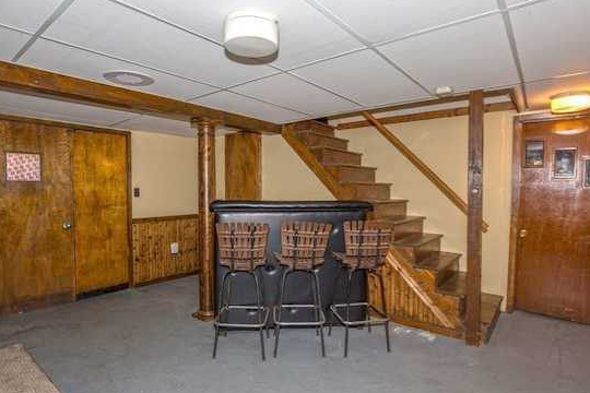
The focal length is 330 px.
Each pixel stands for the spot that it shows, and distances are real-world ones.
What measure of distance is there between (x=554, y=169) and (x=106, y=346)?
4.77 m

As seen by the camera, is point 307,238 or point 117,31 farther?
point 307,238

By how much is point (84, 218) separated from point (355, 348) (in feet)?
11.8

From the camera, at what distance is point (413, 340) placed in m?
3.11

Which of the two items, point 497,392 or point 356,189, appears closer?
point 497,392

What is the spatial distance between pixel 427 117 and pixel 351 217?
1853mm

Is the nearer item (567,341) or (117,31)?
(117,31)

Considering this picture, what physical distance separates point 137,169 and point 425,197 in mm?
3969

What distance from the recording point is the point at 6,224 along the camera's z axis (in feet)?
11.6

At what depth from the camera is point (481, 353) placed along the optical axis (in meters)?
2.90

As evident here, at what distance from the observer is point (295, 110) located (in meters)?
3.63

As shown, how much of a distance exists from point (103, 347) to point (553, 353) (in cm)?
388

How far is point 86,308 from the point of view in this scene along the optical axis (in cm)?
385

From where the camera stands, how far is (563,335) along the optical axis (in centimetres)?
328

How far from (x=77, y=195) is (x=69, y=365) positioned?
2.24 m

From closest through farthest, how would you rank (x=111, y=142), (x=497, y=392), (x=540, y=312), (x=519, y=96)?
(x=497, y=392), (x=519, y=96), (x=540, y=312), (x=111, y=142)

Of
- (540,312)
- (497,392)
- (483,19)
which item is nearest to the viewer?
(483,19)

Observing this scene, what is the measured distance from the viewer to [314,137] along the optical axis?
4.34 metres

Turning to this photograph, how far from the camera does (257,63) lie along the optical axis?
220 centimetres

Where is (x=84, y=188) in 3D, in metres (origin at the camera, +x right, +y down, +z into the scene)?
(-2.69, -0.11, 4.16)

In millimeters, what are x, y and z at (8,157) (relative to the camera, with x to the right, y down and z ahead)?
(-3166, -429, 3551)

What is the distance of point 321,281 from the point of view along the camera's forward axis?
321 centimetres

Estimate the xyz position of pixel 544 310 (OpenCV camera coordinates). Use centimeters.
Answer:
(269, 123, 373)
